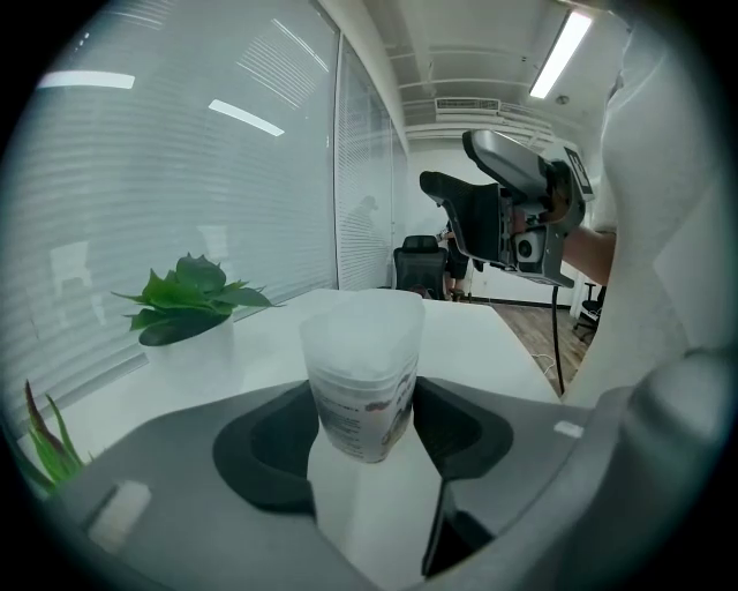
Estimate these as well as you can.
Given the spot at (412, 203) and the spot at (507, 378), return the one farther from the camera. The spot at (412, 203)
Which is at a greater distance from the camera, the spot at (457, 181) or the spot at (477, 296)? The spot at (477, 296)
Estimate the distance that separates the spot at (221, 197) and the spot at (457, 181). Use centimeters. Approx. 46.0 cm
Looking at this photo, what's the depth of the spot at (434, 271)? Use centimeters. Approx. 150.0 cm
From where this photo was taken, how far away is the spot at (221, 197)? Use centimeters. Approx. 29.4 cm
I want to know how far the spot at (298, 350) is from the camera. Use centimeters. Approx. 26.5 cm
